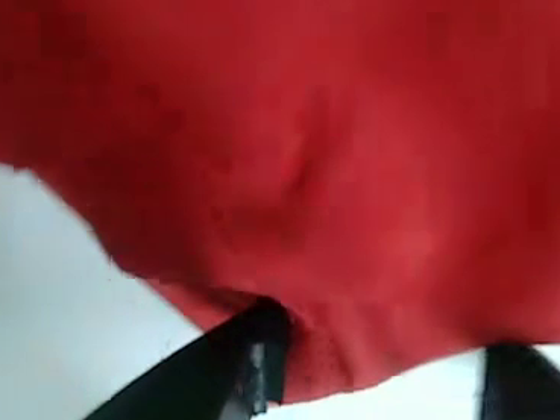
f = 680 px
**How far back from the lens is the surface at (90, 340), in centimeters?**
13.0 centimeters.

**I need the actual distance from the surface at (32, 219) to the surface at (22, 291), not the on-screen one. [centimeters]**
1.8 centimeters.

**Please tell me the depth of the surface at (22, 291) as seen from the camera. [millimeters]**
124 millimeters.

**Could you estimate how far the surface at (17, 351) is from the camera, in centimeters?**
13.7 centimeters.

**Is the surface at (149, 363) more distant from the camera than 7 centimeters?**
Yes.

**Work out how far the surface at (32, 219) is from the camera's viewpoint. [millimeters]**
113 millimeters.

